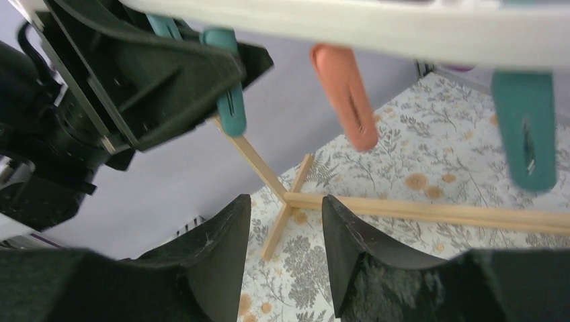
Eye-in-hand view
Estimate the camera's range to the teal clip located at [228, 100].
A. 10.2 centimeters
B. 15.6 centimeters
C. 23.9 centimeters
B. 15.6 centimeters
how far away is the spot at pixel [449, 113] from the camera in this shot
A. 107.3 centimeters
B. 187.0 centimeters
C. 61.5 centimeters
C. 61.5 centimeters
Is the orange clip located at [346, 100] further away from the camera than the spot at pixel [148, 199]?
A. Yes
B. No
B. No
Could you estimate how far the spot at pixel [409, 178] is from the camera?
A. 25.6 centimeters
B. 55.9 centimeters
B. 55.9 centimeters
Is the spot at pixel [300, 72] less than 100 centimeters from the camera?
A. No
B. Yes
B. Yes
